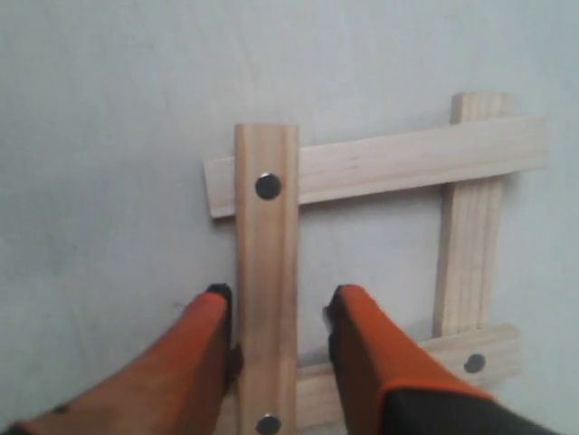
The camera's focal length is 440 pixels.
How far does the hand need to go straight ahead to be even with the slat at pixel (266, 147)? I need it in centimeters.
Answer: 1.6 cm
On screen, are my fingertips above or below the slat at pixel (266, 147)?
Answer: below
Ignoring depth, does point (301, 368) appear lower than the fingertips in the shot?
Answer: yes
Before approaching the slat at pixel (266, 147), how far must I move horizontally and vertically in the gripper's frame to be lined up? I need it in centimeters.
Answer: left 0.5 cm, up 4.3 cm
